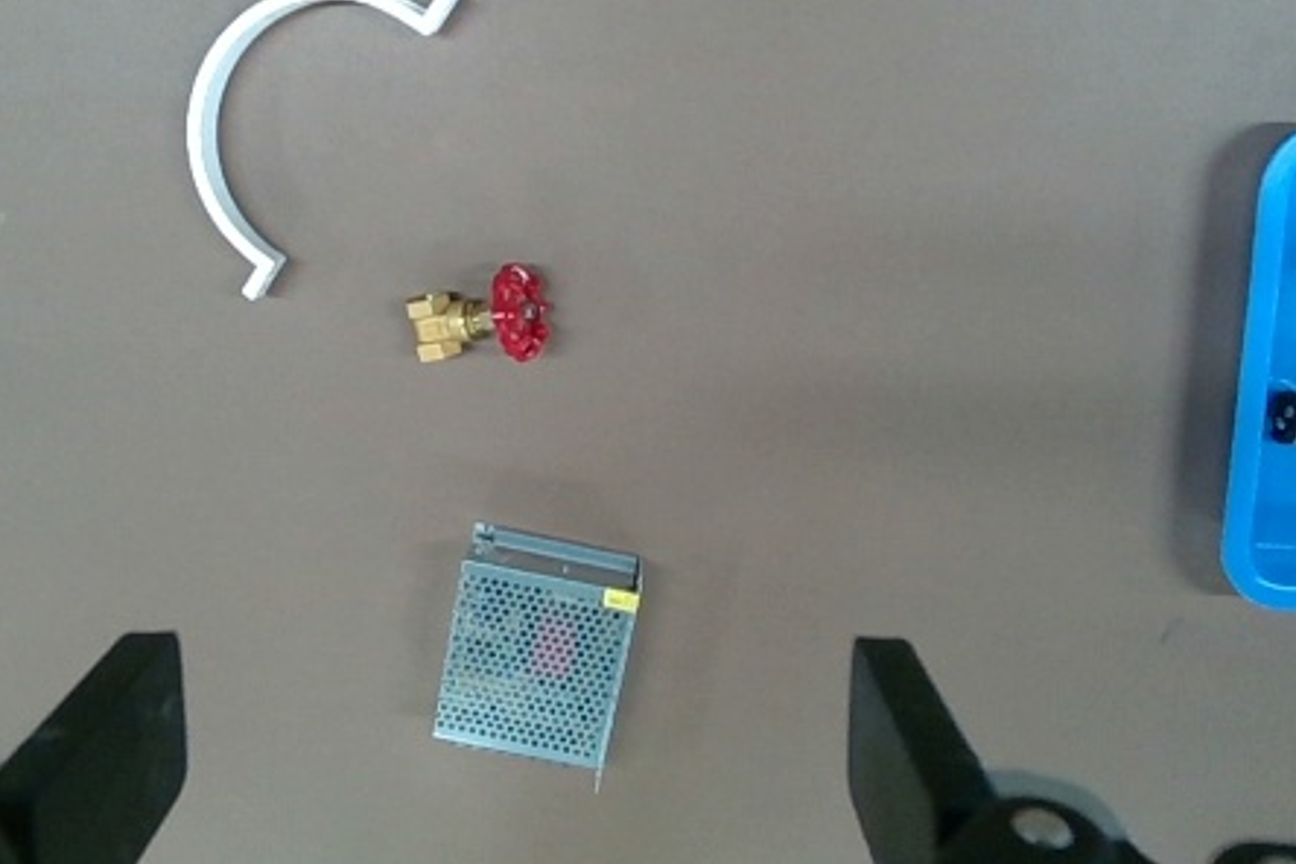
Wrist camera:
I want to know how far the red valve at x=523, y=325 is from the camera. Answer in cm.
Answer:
59.1 cm
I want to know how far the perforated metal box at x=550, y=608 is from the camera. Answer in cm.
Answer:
61.9 cm
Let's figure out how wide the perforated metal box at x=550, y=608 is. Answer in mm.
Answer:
100 mm
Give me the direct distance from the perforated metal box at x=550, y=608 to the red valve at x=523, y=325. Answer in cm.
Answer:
16.0 cm
